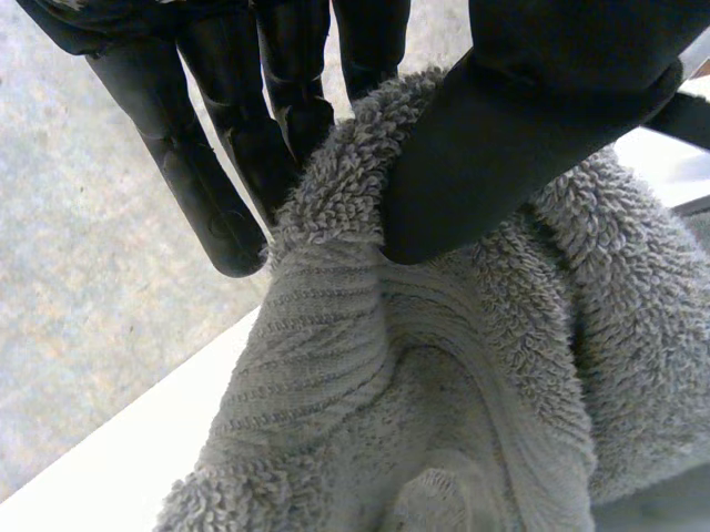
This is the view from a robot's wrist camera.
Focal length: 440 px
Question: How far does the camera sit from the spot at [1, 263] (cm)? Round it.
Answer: approx. 62 cm

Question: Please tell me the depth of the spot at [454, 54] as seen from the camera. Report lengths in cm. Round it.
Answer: approx. 100 cm

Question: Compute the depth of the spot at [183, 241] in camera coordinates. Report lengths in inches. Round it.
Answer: approx. 29 in

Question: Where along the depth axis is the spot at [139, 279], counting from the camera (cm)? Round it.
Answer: approx. 71 cm

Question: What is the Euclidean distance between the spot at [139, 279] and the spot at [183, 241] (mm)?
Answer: approx. 94 mm

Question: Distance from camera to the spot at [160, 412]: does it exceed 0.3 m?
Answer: yep

